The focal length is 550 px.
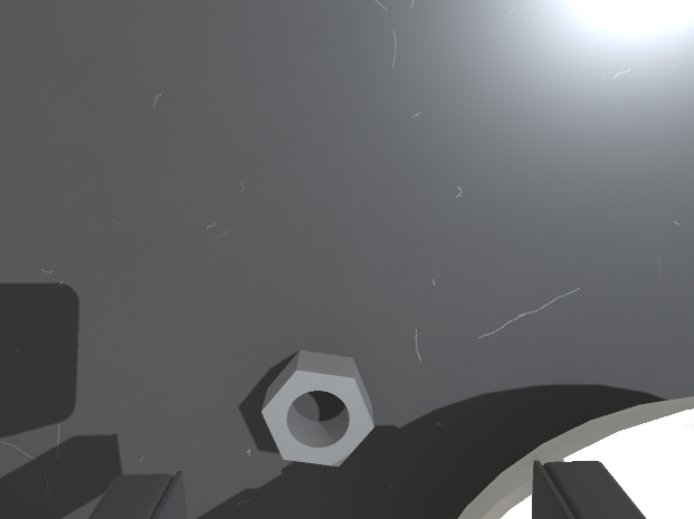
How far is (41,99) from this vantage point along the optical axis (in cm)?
13.6

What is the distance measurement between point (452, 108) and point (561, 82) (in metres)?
0.03

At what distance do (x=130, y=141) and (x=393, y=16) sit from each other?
73 millimetres

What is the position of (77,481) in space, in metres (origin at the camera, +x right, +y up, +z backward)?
(-0.079, -0.065, -0.160)

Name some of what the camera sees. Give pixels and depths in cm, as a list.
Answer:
- nut [311,433]: 15.0 cm

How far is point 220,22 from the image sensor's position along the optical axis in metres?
0.13

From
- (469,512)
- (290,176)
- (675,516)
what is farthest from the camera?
(675,516)

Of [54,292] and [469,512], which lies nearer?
[469,512]

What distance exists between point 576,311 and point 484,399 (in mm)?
35

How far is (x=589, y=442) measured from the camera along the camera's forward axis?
0.361ft

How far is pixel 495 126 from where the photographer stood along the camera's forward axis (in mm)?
140

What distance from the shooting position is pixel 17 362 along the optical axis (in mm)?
151

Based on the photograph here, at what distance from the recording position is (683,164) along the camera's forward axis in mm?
143

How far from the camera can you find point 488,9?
0.438ft

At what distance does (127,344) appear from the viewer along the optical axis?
0.15 meters

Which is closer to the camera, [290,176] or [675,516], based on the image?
[290,176]

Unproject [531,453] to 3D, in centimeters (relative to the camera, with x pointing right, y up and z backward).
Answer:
(4.3, -4.5, -12.7)

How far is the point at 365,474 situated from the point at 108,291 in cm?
9.0
